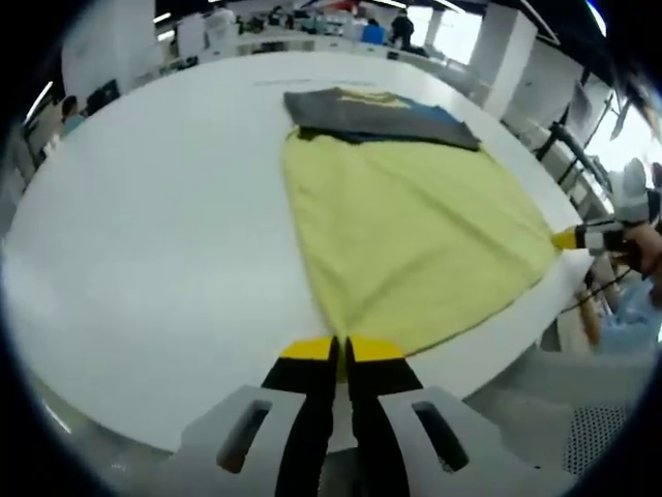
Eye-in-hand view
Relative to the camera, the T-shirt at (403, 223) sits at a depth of 178 millimeters.
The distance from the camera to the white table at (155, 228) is 145 millimeters.
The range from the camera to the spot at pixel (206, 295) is 124 millimeters.
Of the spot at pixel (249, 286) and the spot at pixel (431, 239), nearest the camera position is the spot at pixel (249, 286).
